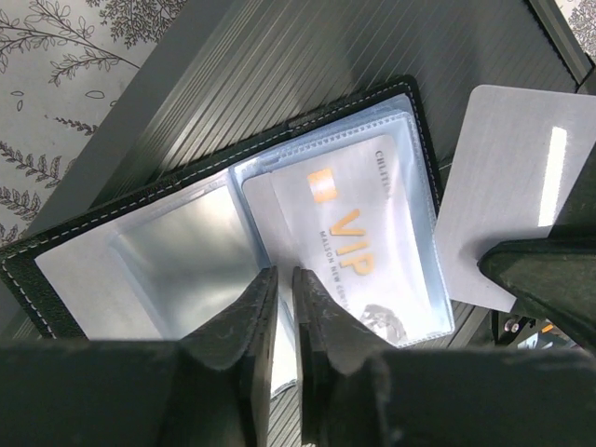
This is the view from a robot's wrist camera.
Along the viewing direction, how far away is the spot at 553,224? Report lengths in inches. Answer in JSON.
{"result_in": 5.4}
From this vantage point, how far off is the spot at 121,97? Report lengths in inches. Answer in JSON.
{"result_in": 5.1}
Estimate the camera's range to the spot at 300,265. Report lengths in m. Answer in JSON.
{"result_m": 0.149}
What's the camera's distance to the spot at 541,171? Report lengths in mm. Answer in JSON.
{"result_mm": 132}
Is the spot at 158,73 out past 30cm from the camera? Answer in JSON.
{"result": false}
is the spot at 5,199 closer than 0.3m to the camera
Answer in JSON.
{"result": true}
